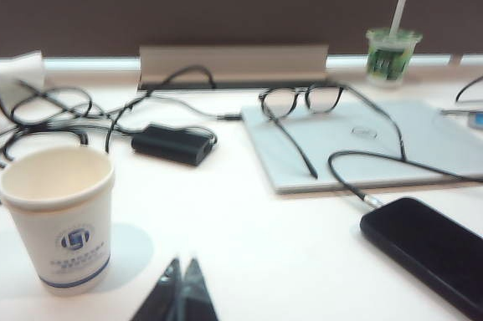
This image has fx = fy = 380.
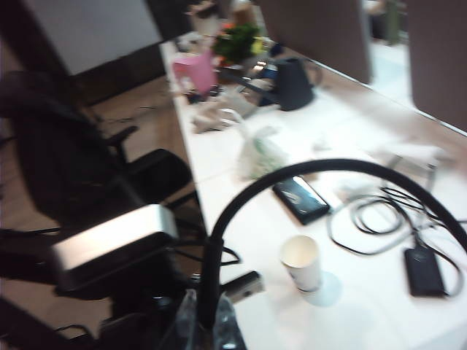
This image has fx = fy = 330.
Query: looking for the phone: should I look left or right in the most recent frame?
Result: right
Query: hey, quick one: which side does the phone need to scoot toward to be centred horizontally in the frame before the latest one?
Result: left
